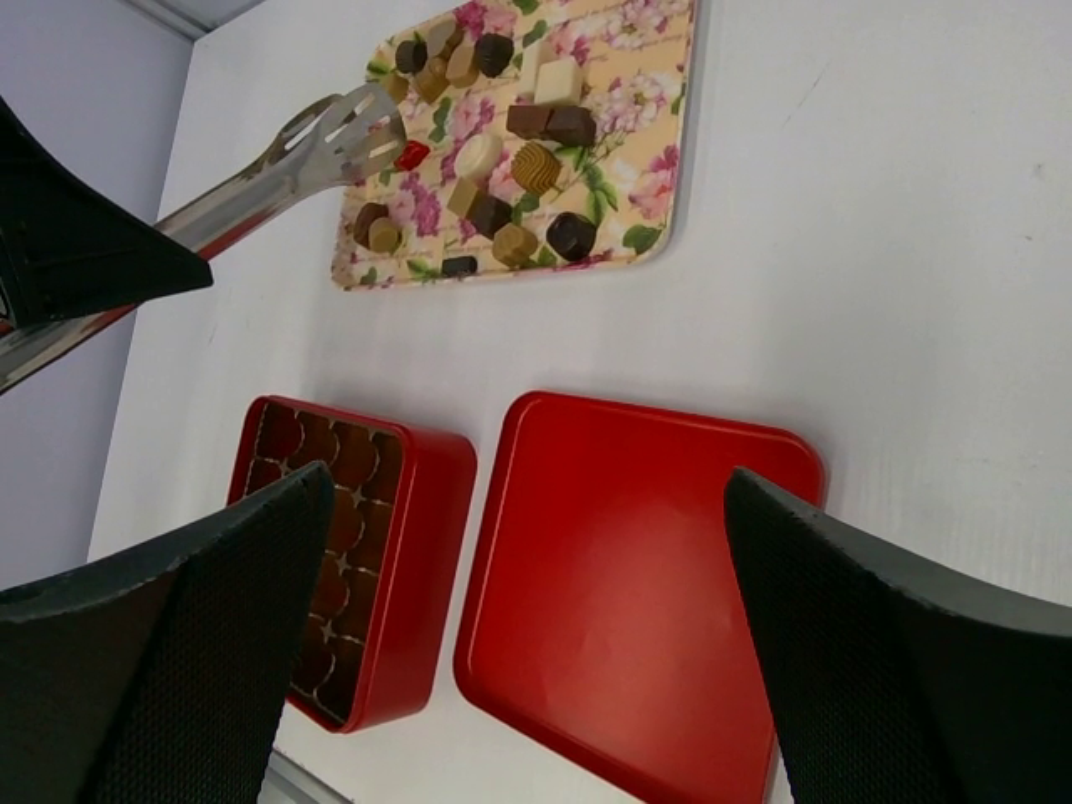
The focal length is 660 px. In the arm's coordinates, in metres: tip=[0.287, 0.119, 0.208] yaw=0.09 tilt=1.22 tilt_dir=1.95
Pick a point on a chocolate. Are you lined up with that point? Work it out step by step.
Chocolate: pixel (536, 168)
Spot straight below the gripper: (787, 524)
Error right in the image ≈ -0.124 m
Error up in the image ≈ 0.218 m
Image right, in the arm's axes = (cos(yaw), sin(yaw)) = (cos(0.09), sin(0.09)) = (0.996, 0.090)
Image up, in the arm's axes = (-sin(yaw), cos(yaw)) = (-0.090, 0.996)
Move = error right × image right + error up × image up = -0.124 × (0.996, 0.090) + 0.218 × (-0.090, 0.996) = (-0.143, 0.206) m
Target = tip + move = (0.287, 0.119) + (-0.143, 0.206) = (0.144, 0.325) m
Distance to move = √((-0.143)² + 0.206²) = 0.251 m
Lined up (within 0.02 m)? 0.251 ≥ 0.02, so no
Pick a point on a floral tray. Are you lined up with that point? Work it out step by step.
Floral tray: pixel (650, 159)
Spot straight below the gripper: (787, 524)
Error right in the image ≈ -0.056 m
Error up in the image ≈ 0.206 m
Image right, in the arm's axes = (cos(yaw), sin(yaw)) = (cos(0.09), sin(0.09)) = (0.996, 0.090)
Image up, in the arm's axes = (-sin(yaw), cos(yaw)) = (-0.090, 0.996)
Move = error right × image right + error up × image up = -0.056 × (0.996, 0.090) + 0.206 × (-0.090, 0.996) = (-0.074, 0.200) m
Target = tip + move = (0.287, 0.119) + (-0.074, 0.200) = (0.213, 0.319) m
Distance to move = √((-0.074)² + 0.200²) = 0.213 m
Lined up (within 0.02 m)? 0.213 ≥ 0.02, so no
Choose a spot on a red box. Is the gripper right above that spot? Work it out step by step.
Red box: pixel (427, 486)
Spot straight below the gripper: (787, 524)
Error right in the image ≈ -0.191 m
Error up in the image ≈ 0.025 m
Image right, in the arm's axes = (cos(yaw), sin(yaw)) = (cos(0.09), sin(0.09)) = (0.996, 0.090)
Image up, in the arm's axes = (-sin(yaw), cos(yaw)) = (-0.090, 0.996)
Move = error right × image right + error up × image up = -0.191 × (0.996, 0.090) + 0.025 × (-0.090, 0.996) = (-0.192, 0.008) m
Target = tip + move = (0.287, 0.119) + (-0.192, 0.008) = (0.095, 0.127) m
Distance to move = √((-0.192)² + 0.008²) = 0.192 m
Lined up (within 0.02 m)? 0.192 ≥ 0.02, so no
